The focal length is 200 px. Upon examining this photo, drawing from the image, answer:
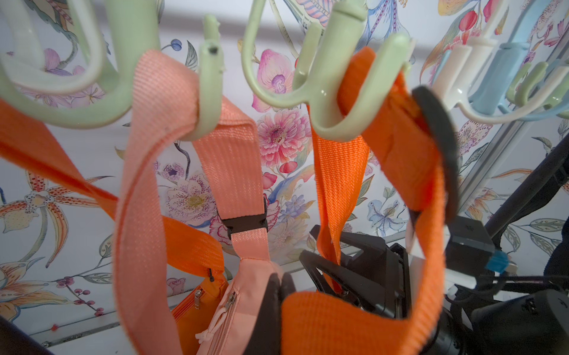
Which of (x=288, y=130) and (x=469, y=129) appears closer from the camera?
(x=288, y=130)

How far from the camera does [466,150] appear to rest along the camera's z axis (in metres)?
0.60

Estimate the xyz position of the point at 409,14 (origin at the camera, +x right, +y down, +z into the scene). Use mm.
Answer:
(214, -248, 333)

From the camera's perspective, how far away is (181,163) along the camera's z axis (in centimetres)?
32.1

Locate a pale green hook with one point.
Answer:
[335,119]

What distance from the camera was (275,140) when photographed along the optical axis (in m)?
0.36

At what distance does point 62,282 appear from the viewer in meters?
0.35

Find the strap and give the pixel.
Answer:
(344, 326)

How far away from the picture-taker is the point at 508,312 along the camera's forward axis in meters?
0.16

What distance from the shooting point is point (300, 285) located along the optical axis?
0.49 metres

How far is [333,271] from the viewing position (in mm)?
190

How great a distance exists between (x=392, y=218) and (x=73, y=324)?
2.764 feet

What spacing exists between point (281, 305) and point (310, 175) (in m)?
0.37

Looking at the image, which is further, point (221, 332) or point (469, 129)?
point (469, 129)

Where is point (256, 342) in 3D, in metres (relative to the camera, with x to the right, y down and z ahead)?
(-0.008, 0.048, 0.060)

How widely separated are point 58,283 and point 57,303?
0.160 ft

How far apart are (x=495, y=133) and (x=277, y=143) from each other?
0.69 metres

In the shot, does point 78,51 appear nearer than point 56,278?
Yes

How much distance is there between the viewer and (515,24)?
415mm
